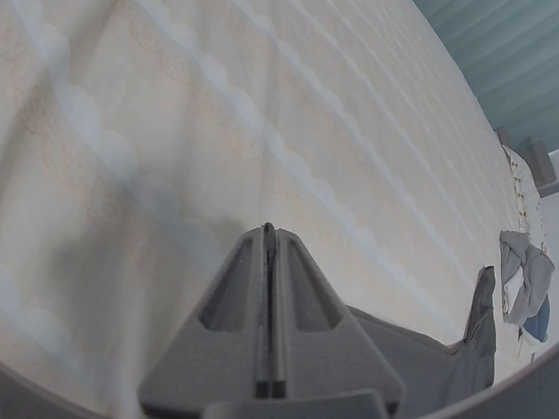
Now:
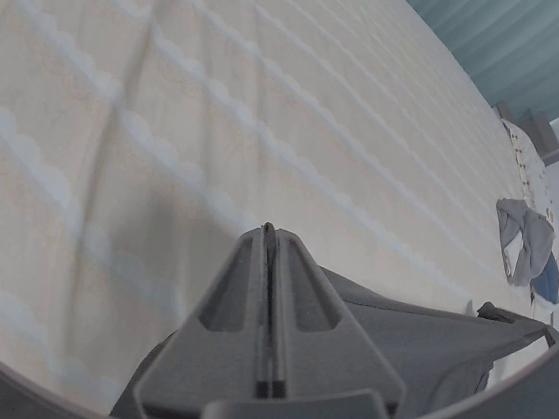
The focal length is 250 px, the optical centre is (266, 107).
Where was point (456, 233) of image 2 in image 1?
[468, 269]
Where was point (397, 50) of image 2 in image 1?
[417, 59]
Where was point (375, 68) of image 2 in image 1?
[398, 75]
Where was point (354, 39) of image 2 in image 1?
[377, 38]
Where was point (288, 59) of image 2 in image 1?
[307, 46]
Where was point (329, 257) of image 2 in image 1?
hidden
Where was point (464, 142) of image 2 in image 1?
[475, 166]
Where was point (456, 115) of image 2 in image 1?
[468, 137]
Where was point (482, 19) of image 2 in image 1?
[493, 41]
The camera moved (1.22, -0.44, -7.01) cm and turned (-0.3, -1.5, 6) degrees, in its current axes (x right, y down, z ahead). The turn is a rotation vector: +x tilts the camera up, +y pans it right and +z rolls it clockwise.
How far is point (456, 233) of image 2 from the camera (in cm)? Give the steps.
In image 1: (468, 269)
Lens distortion: too large to triangulate
Estimated depth ≈ 32.5 cm
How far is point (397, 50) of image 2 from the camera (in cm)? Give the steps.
In image 1: (417, 59)
Lens distortion: too large to triangulate
Estimated depth ≈ 54.3 cm
